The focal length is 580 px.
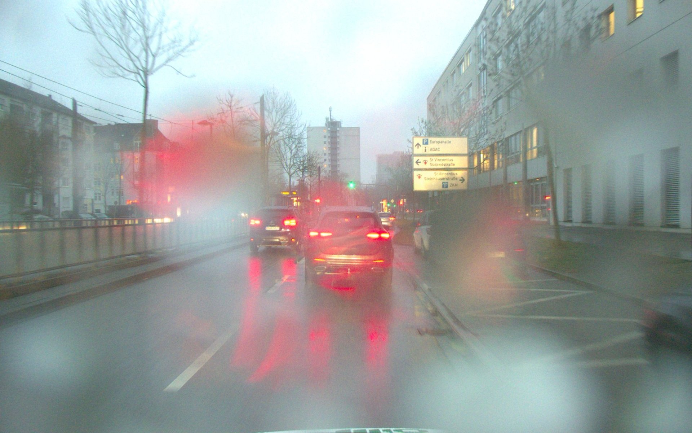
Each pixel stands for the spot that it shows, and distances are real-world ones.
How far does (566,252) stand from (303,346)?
7998 millimetres

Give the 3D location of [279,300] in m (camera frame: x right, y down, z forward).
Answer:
(-1.36, 1.57, 11.01)

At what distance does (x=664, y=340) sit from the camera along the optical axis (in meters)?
4.50

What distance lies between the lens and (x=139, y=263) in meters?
14.1

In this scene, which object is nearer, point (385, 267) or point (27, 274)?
point (27, 274)

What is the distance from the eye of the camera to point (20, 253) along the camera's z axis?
9.29 m

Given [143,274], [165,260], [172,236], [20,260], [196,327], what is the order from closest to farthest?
[196,327], [20,260], [143,274], [165,260], [172,236]

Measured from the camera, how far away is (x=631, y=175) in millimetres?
25954

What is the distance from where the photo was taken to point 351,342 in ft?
36.4

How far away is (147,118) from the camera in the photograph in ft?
53.8

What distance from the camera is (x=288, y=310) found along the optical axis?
36.6 ft

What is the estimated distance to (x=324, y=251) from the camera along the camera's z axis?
37.2 ft

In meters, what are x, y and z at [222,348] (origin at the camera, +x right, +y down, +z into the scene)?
(-1.48, 1.47, 6.65)

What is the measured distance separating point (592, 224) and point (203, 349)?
27547 mm

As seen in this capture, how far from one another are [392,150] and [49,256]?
1993cm

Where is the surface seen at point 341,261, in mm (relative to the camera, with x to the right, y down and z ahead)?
(-198, 881, 11252)

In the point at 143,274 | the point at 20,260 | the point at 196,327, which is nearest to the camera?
the point at 196,327

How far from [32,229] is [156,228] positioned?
6.04m

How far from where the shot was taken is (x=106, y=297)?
10.2 metres

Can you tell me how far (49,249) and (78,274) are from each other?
0.93m

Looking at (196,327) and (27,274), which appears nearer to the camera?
(196,327)

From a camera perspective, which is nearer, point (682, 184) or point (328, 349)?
point (328, 349)

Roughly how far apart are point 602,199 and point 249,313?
24547 millimetres
